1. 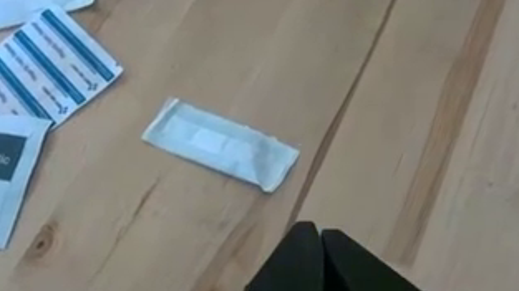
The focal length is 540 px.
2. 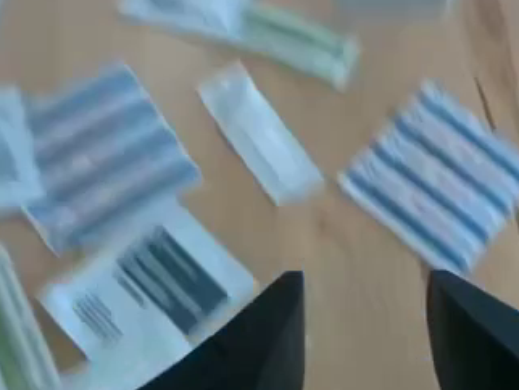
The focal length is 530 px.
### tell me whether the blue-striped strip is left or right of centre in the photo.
Right.

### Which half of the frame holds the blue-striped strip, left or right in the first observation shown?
Left.

